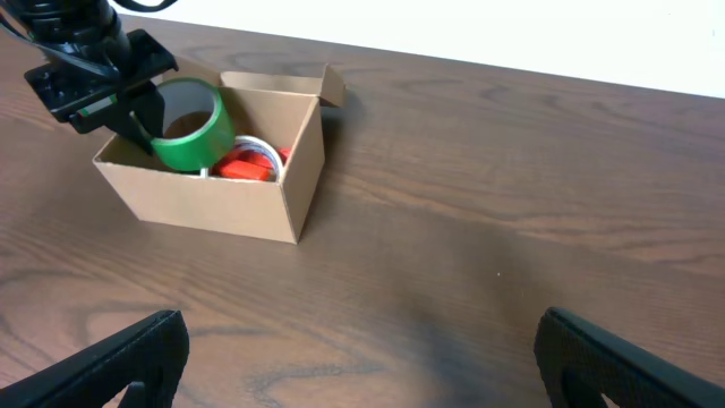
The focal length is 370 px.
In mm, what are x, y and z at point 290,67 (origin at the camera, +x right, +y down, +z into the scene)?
(-117, -231, 628)

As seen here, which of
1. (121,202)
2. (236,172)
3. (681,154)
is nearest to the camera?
(236,172)

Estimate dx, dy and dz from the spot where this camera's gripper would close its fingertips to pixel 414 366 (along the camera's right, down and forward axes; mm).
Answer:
(49, 110, 227)

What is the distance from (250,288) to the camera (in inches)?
14.59

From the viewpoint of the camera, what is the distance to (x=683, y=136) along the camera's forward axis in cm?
50.9

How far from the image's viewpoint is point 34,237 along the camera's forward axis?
41.2cm

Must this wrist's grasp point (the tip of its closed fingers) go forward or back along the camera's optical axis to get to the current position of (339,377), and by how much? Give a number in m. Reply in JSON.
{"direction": "forward", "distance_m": 0.222}

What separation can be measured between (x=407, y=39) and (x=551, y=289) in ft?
1.58

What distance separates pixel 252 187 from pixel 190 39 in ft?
1.72

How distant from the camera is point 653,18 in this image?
1.720 ft

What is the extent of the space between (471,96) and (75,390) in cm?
59.0

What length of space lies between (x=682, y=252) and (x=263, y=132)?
0.49m

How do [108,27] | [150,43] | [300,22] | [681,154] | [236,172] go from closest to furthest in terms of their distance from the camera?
[108,27], [150,43], [236,172], [681,154], [300,22]

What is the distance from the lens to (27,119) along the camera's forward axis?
21.46 inches

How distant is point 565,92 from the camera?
57.8cm

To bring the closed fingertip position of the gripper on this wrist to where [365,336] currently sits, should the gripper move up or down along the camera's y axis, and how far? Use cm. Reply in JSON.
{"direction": "down", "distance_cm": 8.9}

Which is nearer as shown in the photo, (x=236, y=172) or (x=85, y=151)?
(x=236, y=172)

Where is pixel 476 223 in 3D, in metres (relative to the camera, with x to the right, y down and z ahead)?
(0.134, 0.024, 0.418)

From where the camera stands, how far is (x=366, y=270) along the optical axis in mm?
383

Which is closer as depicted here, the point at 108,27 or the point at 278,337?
the point at 108,27

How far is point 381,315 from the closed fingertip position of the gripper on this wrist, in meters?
0.27

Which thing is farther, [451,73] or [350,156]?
[451,73]

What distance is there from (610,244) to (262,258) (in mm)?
378

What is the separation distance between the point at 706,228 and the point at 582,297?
0.19 meters

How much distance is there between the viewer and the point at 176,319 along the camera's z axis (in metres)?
0.09

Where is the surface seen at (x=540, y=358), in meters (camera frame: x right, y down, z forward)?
(0.045, 0.039, 0.090)

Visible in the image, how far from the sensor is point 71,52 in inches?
10.44
